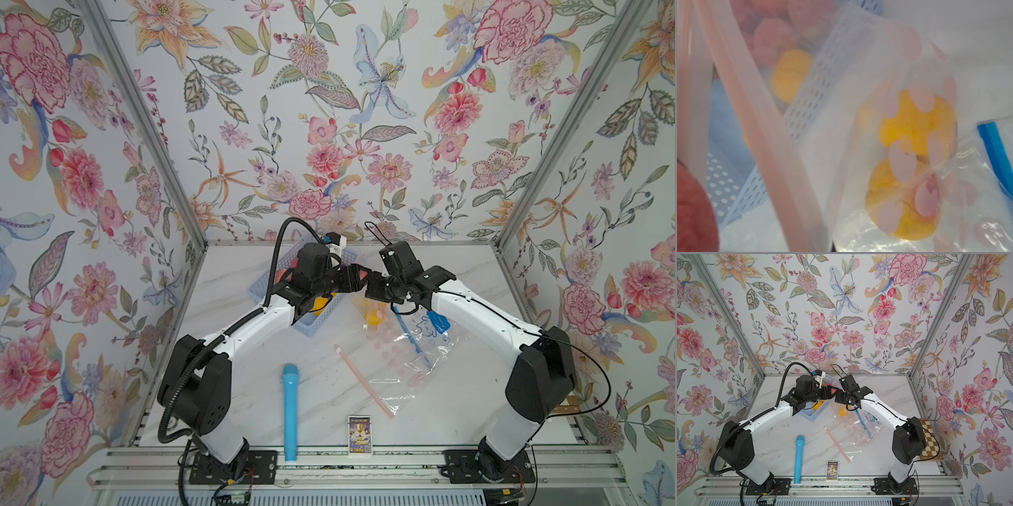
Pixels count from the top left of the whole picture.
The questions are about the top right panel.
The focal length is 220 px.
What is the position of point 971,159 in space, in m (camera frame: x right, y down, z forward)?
(0.124, 0.031, 0.237)

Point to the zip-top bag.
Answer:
(865, 43)

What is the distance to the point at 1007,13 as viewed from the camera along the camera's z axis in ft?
0.775

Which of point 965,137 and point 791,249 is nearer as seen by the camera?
point 791,249

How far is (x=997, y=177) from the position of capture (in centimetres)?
23.0

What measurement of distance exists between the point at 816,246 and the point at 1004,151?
221 millimetres

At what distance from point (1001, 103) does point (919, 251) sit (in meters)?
0.160

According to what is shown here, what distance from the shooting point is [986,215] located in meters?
0.231

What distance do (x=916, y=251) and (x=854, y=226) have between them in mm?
67

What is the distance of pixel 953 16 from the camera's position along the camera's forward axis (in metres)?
0.251

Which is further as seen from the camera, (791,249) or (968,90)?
(968,90)

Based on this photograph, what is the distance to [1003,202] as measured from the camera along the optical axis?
228mm

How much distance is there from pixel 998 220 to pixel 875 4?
0.790 ft

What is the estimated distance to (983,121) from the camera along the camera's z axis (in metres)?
0.236

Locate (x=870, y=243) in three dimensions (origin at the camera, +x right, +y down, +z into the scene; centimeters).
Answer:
(2.6, 12.2, 25.3)

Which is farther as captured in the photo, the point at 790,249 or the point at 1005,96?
the point at 1005,96

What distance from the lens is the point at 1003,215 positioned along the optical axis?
0.747ft

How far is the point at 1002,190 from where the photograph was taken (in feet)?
0.750
